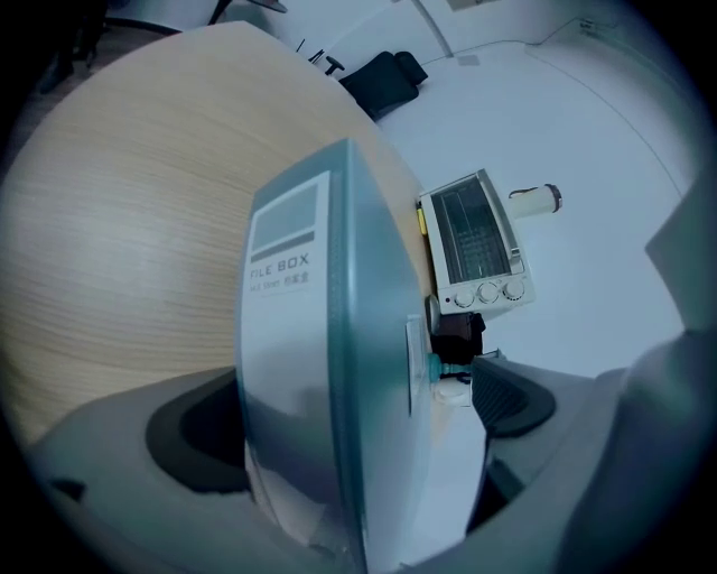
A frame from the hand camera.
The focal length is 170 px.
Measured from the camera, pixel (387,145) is 487 mm away.
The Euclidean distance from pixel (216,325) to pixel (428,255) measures 564 mm.
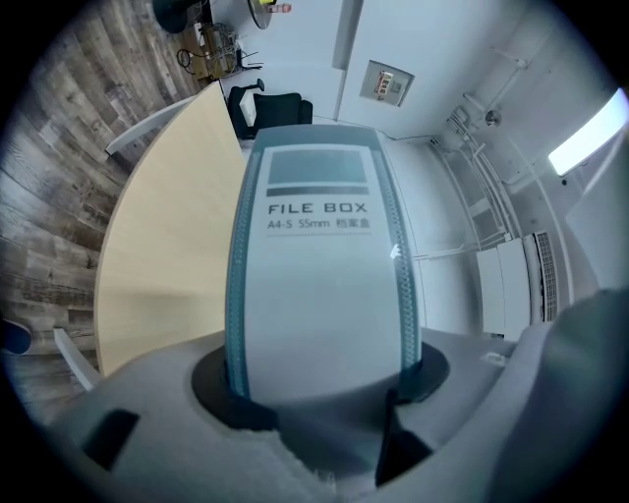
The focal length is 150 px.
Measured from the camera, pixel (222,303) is 513 mm away.
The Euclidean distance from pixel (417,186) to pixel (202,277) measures 2096 mm.
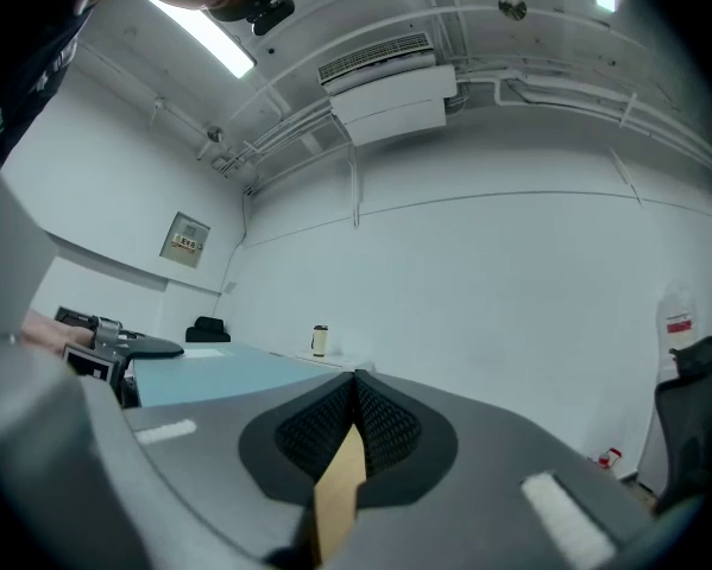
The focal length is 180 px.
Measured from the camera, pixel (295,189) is 2022 mm away.
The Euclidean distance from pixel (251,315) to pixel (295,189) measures 1578 mm.
